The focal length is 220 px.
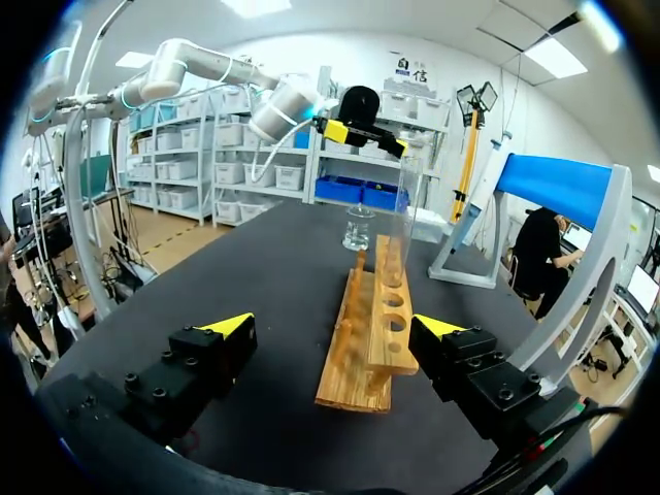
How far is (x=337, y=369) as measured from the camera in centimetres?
18.5

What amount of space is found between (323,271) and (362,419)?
262mm

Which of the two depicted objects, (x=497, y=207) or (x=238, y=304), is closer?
(x=238, y=304)

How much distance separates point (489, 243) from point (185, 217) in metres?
4.098

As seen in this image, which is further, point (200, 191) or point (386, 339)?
point (200, 191)

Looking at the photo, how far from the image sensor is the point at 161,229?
2.075 meters

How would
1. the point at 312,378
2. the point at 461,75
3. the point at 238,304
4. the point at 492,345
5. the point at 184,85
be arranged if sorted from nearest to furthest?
the point at 492,345 < the point at 312,378 < the point at 238,304 < the point at 461,75 < the point at 184,85

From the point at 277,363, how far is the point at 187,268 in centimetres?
24.6

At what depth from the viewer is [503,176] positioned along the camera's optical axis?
25.3 centimetres

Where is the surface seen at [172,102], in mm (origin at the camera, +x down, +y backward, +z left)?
(-2143, -2143, 2506)

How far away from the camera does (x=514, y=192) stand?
0.722 ft

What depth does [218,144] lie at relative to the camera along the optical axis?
6.313ft

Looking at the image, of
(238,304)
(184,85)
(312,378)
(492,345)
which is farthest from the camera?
(184,85)

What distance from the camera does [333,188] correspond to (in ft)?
6.118

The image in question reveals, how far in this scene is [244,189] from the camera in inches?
82.33

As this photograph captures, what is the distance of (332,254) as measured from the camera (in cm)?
44.9

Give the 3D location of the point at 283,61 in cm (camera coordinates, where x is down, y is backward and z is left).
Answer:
(-222.3, -196.0, 63.5)

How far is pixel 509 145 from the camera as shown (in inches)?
9.36

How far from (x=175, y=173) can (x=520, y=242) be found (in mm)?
3740

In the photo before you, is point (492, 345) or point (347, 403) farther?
point (347, 403)

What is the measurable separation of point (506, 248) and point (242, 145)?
10.494 ft

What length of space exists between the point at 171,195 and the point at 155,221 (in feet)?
1.454

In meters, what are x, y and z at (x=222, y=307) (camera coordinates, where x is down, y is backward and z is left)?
(0.090, -0.256, 0.151)
